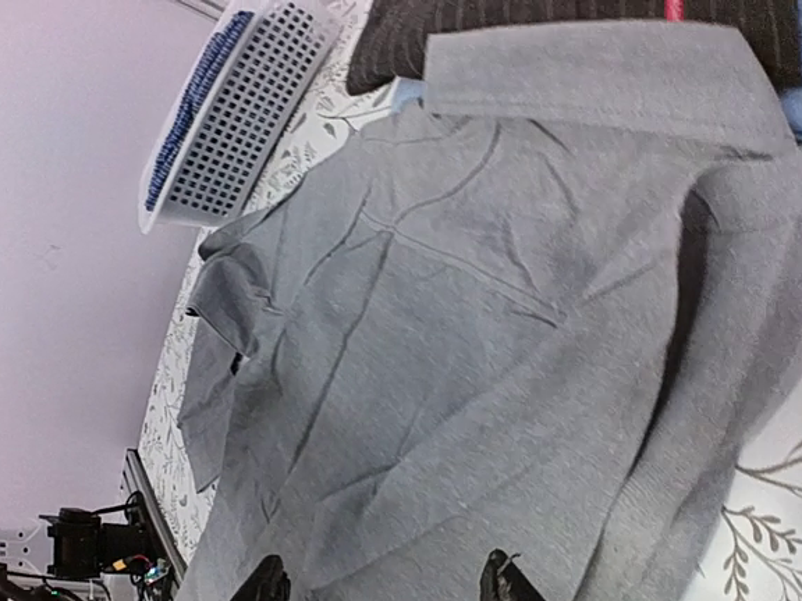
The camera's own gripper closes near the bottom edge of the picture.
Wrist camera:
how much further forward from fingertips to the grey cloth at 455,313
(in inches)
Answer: The forward offset of the grey cloth at 455,313 from the gripper's fingertips along the gripper's axis is 6.8 in.
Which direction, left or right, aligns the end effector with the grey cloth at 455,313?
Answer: The grey cloth at 455,313 is positioned to the gripper's right.
